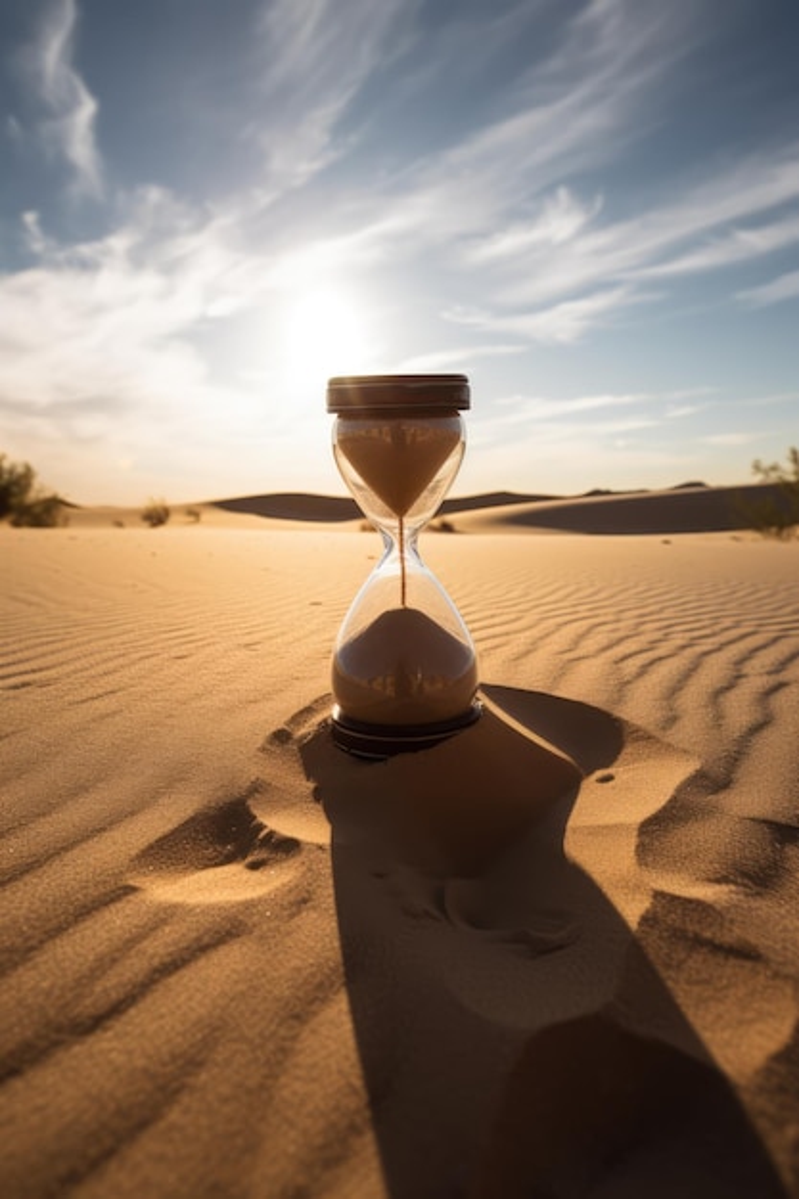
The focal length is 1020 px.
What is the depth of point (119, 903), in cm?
52.4
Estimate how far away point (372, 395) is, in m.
0.625
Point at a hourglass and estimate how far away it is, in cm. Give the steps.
Pixel: (401, 594)
Edge pixels: (397, 376), (401, 751)
Size in the image = √((401 - 397)² + (751 - 376)²) = 375 px
True size ≈ 24.5 cm
Depth = focal length × true size / size in the image = 1020 × 24.5 / 375 = 66.6 cm
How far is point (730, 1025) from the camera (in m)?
0.441
